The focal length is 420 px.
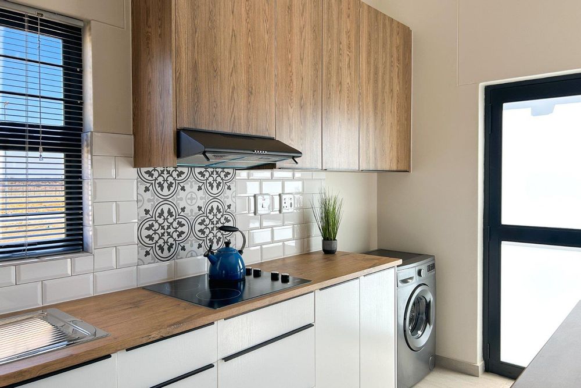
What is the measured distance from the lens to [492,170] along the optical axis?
3.24 m

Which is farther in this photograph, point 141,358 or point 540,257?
point 540,257

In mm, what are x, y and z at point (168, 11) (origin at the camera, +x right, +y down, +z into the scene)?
(-530, -794, 1849)

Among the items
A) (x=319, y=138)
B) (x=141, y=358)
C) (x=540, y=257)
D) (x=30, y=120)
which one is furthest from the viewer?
(x=540, y=257)

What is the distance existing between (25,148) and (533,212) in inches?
126

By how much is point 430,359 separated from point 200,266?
2.05 meters

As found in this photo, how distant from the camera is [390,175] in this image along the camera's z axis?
371 cm

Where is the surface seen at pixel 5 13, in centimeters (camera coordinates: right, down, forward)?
(-119, -75, 178)

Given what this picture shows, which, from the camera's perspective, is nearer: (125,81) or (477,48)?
(125,81)

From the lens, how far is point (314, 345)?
2.19 meters

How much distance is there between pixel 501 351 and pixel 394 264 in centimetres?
125

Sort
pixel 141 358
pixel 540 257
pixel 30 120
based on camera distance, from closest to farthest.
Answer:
pixel 141 358 < pixel 30 120 < pixel 540 257

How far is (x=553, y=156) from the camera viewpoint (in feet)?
9.88

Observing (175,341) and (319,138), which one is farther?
(319,138)

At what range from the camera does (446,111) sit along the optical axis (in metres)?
3.37

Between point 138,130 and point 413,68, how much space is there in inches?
95.3

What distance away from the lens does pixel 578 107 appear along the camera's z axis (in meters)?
2.91

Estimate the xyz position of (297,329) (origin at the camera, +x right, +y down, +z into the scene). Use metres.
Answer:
(0.04, 0.66, 2.08)

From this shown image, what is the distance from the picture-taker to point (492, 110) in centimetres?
323

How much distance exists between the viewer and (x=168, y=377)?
5.10 feet

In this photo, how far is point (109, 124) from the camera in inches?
79.9

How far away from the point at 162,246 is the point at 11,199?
72 cm

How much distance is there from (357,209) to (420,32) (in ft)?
5.11
